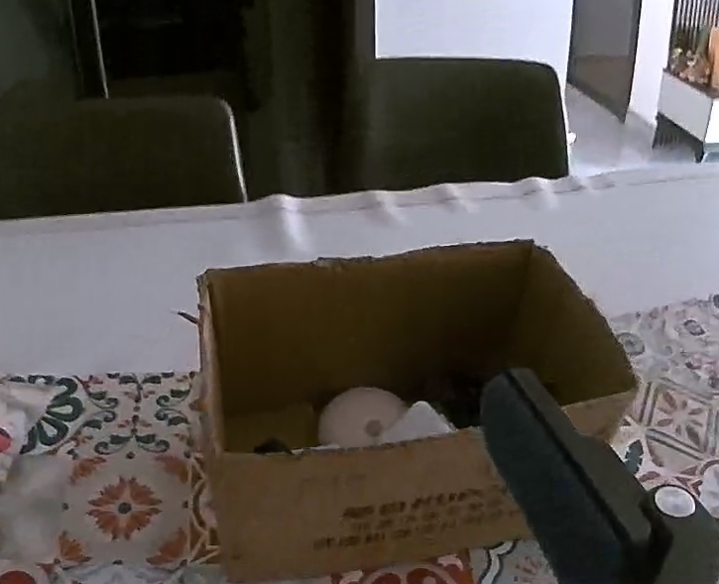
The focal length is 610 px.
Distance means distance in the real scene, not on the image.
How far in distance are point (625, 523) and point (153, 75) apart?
175.5cm

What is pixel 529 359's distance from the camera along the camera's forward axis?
0.439 metres

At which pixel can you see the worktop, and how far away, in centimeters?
(90, 262), 62.5 centimeters

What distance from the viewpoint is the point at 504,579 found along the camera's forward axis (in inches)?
14.46

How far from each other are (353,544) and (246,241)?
41.6cm

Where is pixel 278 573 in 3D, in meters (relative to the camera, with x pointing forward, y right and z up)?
(0.351, -0.042, -0.177)

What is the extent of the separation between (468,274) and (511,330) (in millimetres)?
73

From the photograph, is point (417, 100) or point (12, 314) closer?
point (12, 314)

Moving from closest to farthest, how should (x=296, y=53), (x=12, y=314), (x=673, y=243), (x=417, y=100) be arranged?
(x=12, y=314) < (x=673, y=243) < (x=417, y=100) < (x=296, y=53)

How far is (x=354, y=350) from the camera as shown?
0.435 meters

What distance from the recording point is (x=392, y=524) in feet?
1.080

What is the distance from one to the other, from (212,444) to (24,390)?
0.794 feet

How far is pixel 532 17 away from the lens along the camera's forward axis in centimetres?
151.6

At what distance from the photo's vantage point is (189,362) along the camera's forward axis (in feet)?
1.701

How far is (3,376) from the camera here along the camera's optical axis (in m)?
0.477

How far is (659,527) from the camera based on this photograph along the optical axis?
7.8cm

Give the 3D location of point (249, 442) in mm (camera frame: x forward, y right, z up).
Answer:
(436, -77, -112)

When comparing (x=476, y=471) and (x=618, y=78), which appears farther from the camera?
(x=618, y=78)
